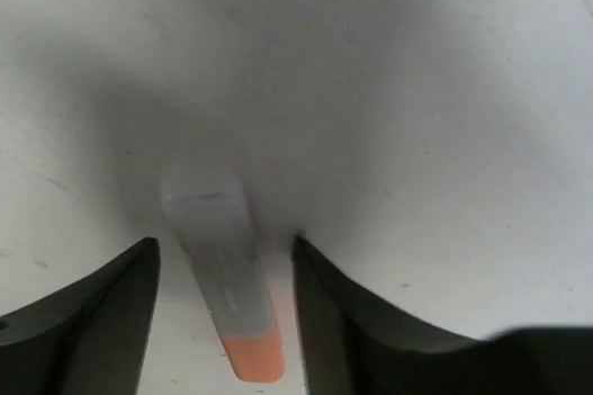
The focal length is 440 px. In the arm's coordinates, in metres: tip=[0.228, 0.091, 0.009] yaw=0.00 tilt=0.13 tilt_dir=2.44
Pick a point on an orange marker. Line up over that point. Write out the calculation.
Orange marker: at (224, 277)
Going straight down, the gripper lands at: (224, 248)
Error right in the image ~ 0.001 m
Error up in the image ~ -0.003 m
Image right, in the arm's axes = (cos(yaw), sin(yaw)) = (cos(0.00), sin(0.00)) = (1.000, 0.000)
Image up, in the arm's axes = (-sin(yaw), cos(yaw)) = (0.000, 1.000)
Move = error right * image right + error up * image up = 0.001 * (1.000, 0.000) + (-0.003) * (0.000, 1.000) = (0.001, -0.003) m
Target = tip + move = (0.228, 0.091) + (0.001, -0.003) = (0.229, 0.088) m
Distance to move = sqrt(0.001**2 + (-0.003)**2) = 0.003 m
Lined up already (within 0.02 m)? 0.003 < 0.02, so yes
